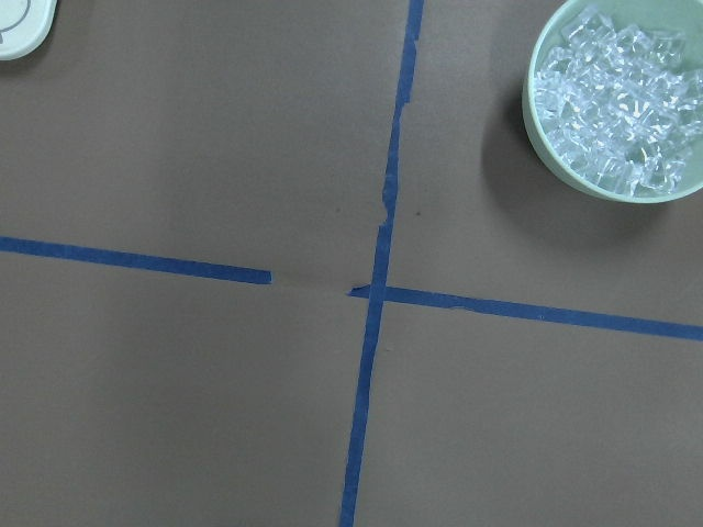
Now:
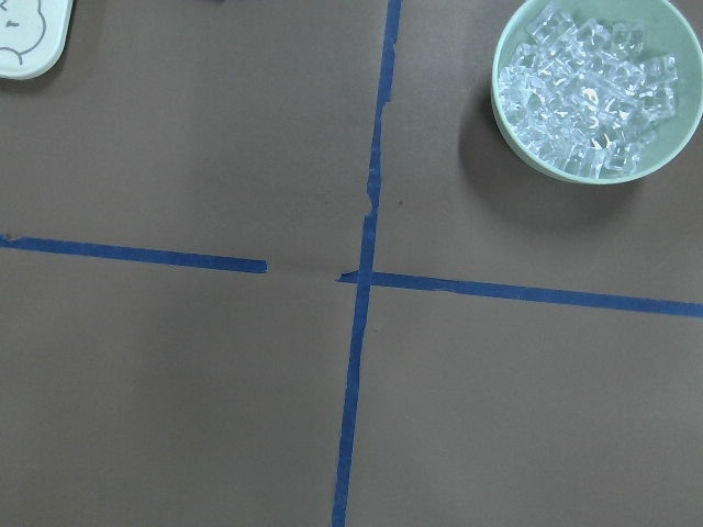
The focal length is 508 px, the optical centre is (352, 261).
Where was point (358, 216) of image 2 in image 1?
[372, 226]
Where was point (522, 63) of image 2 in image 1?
[555, 68]
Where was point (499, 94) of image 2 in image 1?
[534, 101]
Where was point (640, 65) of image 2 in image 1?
[679, 77]
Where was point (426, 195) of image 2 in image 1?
[446, 206]
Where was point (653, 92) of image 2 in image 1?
[691, 106]
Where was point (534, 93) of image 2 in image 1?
[567, 101]
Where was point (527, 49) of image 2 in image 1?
[561, 54]
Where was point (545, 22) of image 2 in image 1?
[581, 26]
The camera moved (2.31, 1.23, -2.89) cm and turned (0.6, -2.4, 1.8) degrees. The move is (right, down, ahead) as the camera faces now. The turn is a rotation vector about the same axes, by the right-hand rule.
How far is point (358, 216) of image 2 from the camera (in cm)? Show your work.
Same point in image 1: (372, 226)
Lens distortion: small
Corrected for the turn = (372, 226) rotated by (-0.6, 2.4, -1.8) degrees = (392, 230)
Disparity in x = 392 - 358 = 34 px
Pixels from centre = 392 - 352 = 40 px
Depth = (focal length * move right - pixels from centre * move ahead) / disparity = (508 * 2.31 - 40 * (-2.89)) / 34 = (1173.48 - (-115.6)) / 34 = 1289.08 / 34 = 37.9 cm
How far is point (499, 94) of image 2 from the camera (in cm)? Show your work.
Same point in image 1: (534, 101)
Lens distortion: small
Corrected for the turn = (534, 101) rotated by (-0.6, 2.4, -1.8) degrees = (553, 98)
Disparity in x = 553 - 499 = 54 px
Pixels from centre = 553 - 352 = 201 px
Depth = (focal length * move right - pixels from centre * move ahead) / disparity = (508 * 2.31 - 201 * (-2.89)) / 54 = (1173.48 - (-580.89)) / 54 = 1754.37 / 54 = 32.5 cm
